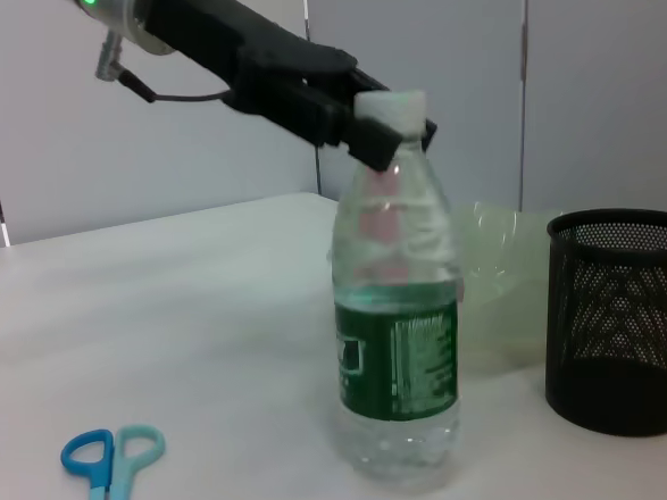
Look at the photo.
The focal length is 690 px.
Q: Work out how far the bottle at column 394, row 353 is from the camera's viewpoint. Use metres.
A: 0.313 m.
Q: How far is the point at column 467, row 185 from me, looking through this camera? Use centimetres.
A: 67.6 cm.
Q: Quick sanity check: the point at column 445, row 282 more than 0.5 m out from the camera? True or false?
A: False.
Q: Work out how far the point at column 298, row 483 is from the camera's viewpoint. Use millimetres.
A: 343 mm.
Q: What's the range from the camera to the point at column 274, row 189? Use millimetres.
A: 938 mm.
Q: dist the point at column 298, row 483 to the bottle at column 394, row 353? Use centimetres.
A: 8.8 cm.
